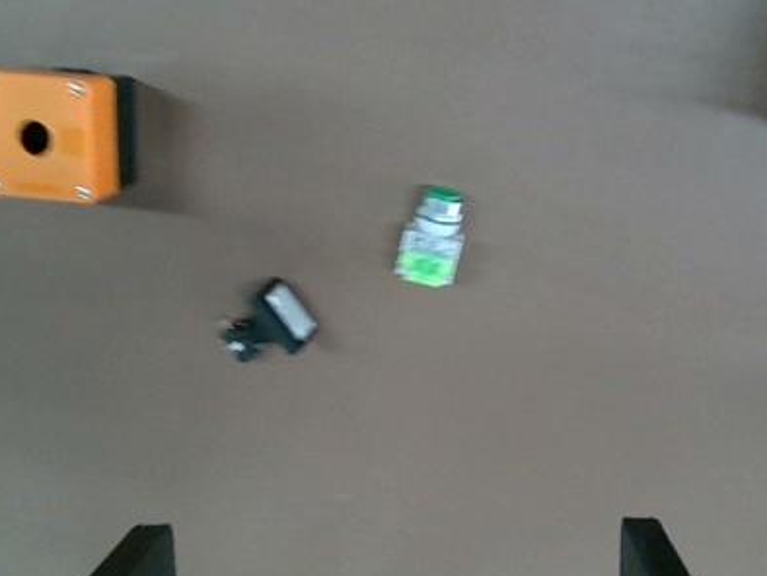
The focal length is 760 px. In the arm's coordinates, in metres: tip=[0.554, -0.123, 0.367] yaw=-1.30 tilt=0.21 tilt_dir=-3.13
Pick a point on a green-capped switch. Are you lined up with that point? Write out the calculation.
Green-capped switch: at (433, 240)
Spot straight below the gripper: (462, 188)
Offset right in the image ≈ -0.019 m
Offset up in the image ≈ -0.029 m
Image right, in the arm's axes = (cos(yaw), sin(yaw)) = (cos(-1.30), sin(-1.30)) = (0.267, -0.964)
Image up, in the arm's axes = (-sin(yaw), cos(yaw)) = (0.964, 0.267)
Move = offset right × image right + offset up × image up = -0.019 × (0.267, -0.964) + (-0.029) × (0.964, 0.267) = (-0.033, 0.011) m
New position = tip + move = (0.554, -0.123) + (-0.033, 0.011) = (0.521, -0.112) m
Distance to move = √((-0.033)² + 0.011²) = 0.035 m
Lined up (within 0.02 m)? 0.035 ≥ 0.02, so no
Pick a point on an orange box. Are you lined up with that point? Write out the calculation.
Orange box: at (51, 127)
Spot straight below the gripper: (462, 188)
Offset right in the image ≈ -0.249 m
Offset up in the image ≈ 0.055 m
Image right, in the arm's axes = (cos(yaw), sin(yaw)) = (cos(-1.30), sin(-1.30)) = (0.267, -0.964)
Image up, in the arm's axes = (-sin(yaw), cos(yaw)) = (0.964, 0.267)
Move = offset right × image right + offset up × image up = -0.249 × (0.267, -0.964) + 0.055 × (0.964, 0.267) = (-0.013, 0.255) m
New position = tip + move = (0.554, -0.123) + (-0.013, 0.255) = (0.541, 0.132) m
Distance to move = √((-0.013)² + 0.255²) = 0.255 m
Lined up (within 0.02 m)? 0.255 ≥ 0.02, so no
